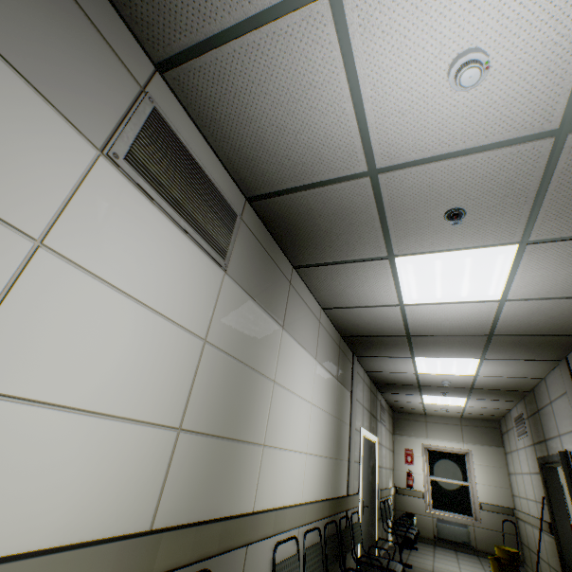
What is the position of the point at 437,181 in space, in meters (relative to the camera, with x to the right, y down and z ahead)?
(1.01, -0.70, 2.01)

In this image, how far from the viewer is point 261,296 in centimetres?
257

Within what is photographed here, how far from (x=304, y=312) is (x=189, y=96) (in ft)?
7.63

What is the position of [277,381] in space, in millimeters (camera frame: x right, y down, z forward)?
(-71, 853, 2723)

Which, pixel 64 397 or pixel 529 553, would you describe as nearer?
pixel 64 397

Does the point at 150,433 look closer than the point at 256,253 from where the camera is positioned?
Yes

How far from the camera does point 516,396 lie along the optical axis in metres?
6.30

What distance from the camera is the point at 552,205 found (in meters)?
2.03

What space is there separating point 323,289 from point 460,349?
2571 millimetres

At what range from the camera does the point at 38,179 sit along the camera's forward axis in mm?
1113

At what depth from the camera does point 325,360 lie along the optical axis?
4002 mm

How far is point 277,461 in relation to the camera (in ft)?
8.58

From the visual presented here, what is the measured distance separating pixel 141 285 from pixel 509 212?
245 centimetres

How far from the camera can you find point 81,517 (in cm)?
117

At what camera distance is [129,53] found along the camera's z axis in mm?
1515

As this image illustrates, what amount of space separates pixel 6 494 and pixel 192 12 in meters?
2.03

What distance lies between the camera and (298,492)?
116 inches

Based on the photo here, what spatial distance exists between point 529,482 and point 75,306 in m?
8.95

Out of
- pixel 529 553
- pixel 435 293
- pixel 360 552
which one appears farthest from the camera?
pixel 529 553

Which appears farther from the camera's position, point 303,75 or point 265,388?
point 265,388

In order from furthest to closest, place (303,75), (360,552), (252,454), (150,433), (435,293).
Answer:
1. (360,552)
2. (435,293)
3. (252,454)
4. (303,75)
5. (150,433)

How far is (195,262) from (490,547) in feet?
35.4

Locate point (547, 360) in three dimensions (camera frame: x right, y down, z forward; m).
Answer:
(3.83, 1.09, 4.40)
